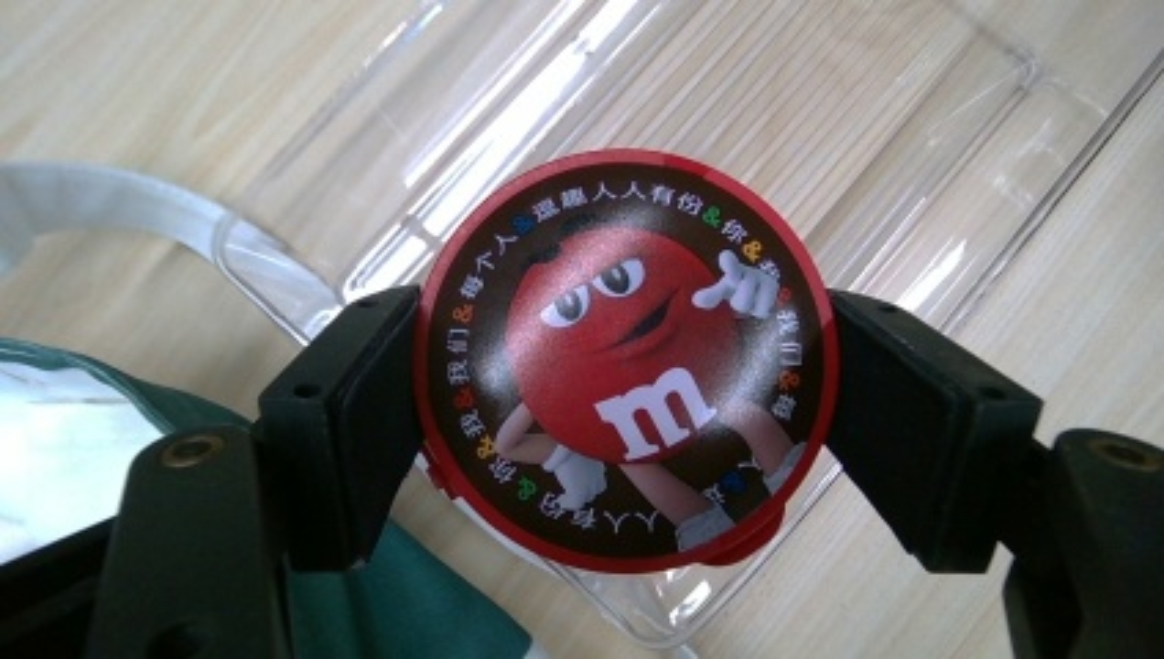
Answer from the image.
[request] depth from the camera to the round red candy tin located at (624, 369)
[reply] About 0.088 m from the camera.
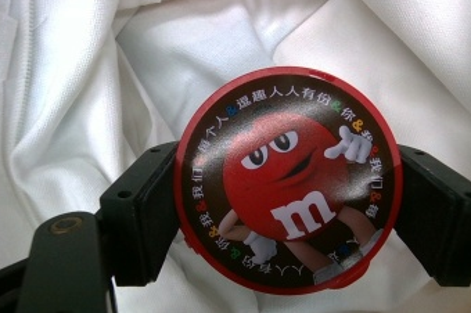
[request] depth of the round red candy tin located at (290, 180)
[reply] About 0.085 m from the camera.
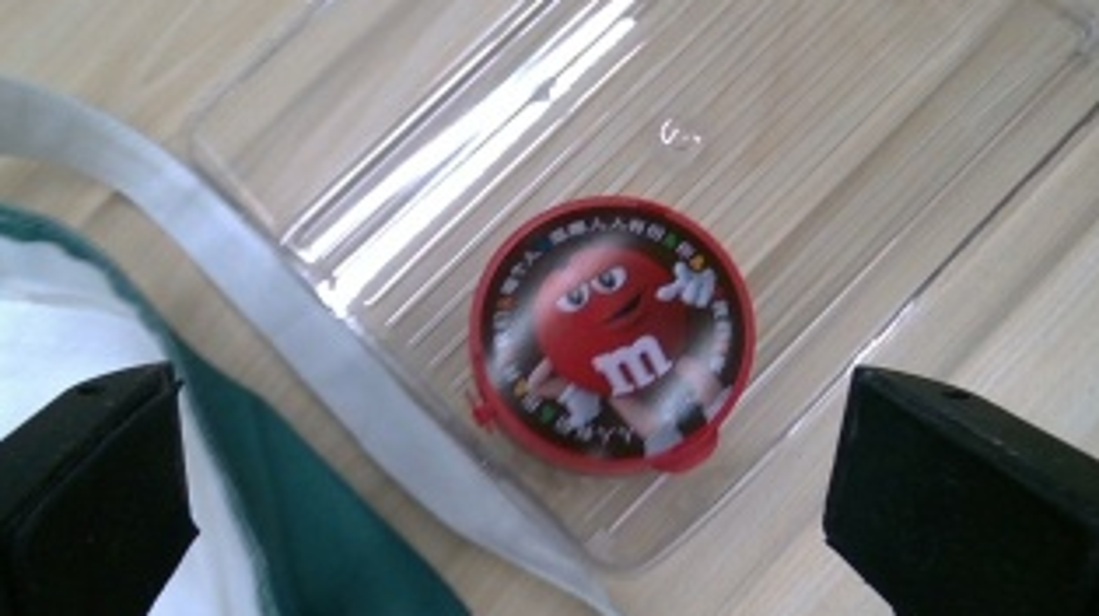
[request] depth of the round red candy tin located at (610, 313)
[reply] About 0.172 m from the camera.
